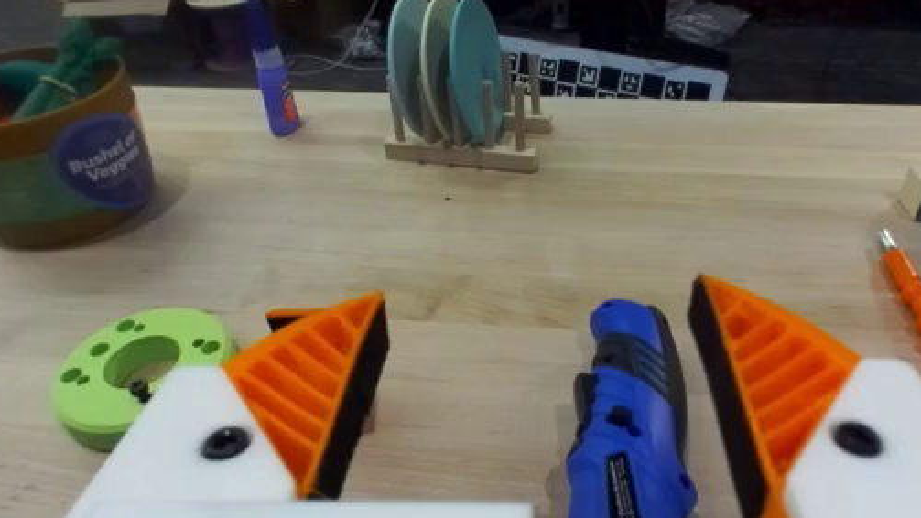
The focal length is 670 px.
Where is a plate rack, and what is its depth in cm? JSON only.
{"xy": [460, 156], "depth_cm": 54.1}
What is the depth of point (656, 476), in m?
0.279
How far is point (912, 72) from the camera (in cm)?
247.0
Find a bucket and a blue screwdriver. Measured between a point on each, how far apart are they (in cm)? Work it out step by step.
Bucket: at (44, 156), depth ≈ 42.2 cm
Blue screwdriver: at (625, 434), depth ≈ 29.5 cm
Offset across the image ≈ 37.4 cm
Depth offset = 42.2 - 29.5 = 12.7 cm
Total distance = √(offset across the image² + depth offset²) = √(37.4² + 12.7²) = 39.5 cm
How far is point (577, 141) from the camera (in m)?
0.577
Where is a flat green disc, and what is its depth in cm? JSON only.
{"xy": [132, 368], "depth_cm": 37.4}
